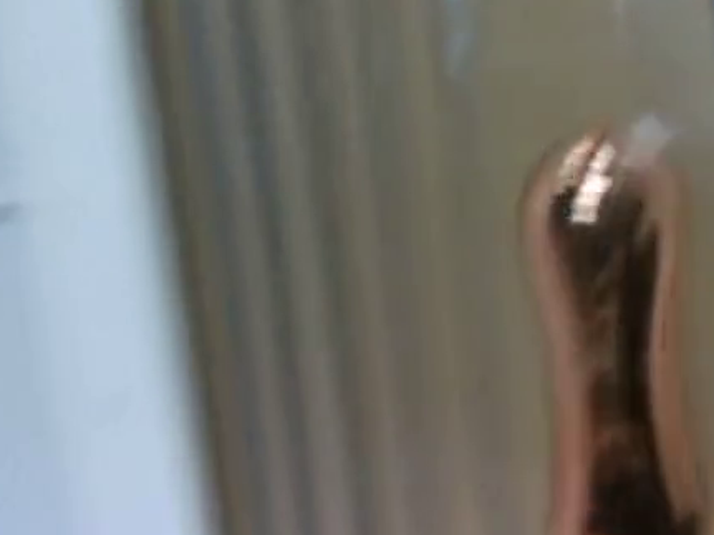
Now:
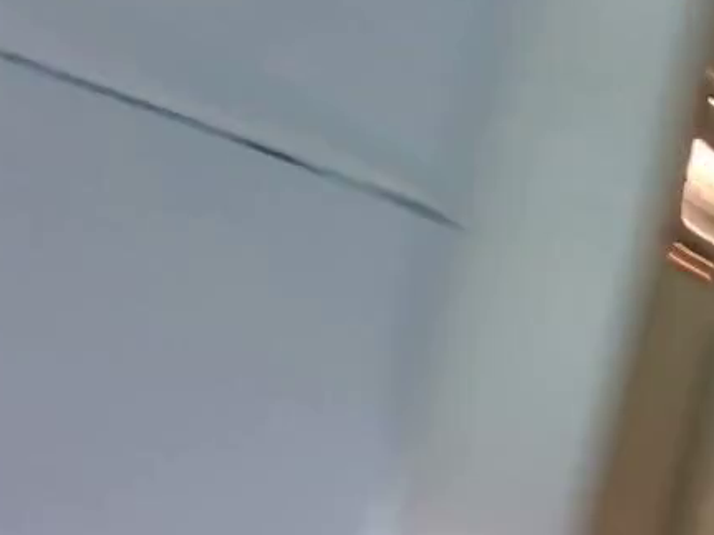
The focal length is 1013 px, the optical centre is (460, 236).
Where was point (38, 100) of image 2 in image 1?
out of view
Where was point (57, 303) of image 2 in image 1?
out of view
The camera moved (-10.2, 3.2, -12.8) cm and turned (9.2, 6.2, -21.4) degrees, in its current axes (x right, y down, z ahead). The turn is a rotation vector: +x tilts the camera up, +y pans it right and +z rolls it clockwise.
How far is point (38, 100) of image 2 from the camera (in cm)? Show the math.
In image 1: out of view, so can't triangulate
Depth ≈ 41.6 cm
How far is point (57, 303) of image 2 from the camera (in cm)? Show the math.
In image 1: out of view, so can't triangulate
Depth ≈ 44.5 cm
